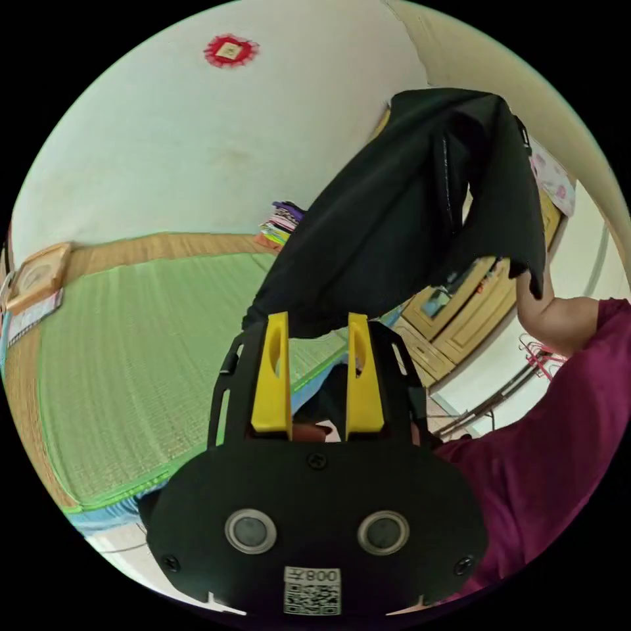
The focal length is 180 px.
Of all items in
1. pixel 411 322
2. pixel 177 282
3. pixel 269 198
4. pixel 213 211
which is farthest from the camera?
pixel 411 322

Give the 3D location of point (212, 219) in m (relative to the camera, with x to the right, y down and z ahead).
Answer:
(-0.874, -0.826, 1.230)

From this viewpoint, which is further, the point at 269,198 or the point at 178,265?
the point at 269,198

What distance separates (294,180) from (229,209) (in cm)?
70.1

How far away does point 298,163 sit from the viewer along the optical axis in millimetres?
1361

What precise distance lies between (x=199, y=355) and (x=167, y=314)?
10.07 inches

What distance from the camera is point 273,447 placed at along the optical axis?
0.162ft

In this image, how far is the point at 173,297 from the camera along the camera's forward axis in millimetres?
681

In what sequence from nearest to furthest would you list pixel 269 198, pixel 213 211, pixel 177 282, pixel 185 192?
1. pixel 177 282
2. pixel 185 192
3. pixel 213 211
4. pixel 269 198

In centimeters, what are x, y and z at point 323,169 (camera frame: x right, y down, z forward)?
(4.6, -162.0, 158.0)

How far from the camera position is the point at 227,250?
118.6 cm

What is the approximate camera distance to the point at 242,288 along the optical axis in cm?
94.4

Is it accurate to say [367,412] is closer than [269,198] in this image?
Yes

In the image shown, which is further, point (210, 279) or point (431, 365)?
point (431, 365)

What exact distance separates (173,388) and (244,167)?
1564 mm

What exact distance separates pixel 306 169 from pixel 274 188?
410 millimetres

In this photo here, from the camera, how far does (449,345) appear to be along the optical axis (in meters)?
1.692

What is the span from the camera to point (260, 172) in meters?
1.212

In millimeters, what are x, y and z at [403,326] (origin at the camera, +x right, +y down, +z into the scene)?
(965, 66, 1969)

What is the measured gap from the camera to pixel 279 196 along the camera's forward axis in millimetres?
1520

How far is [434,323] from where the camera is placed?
1742mm

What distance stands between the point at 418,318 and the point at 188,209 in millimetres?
2365

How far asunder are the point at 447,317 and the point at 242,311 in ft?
6.149
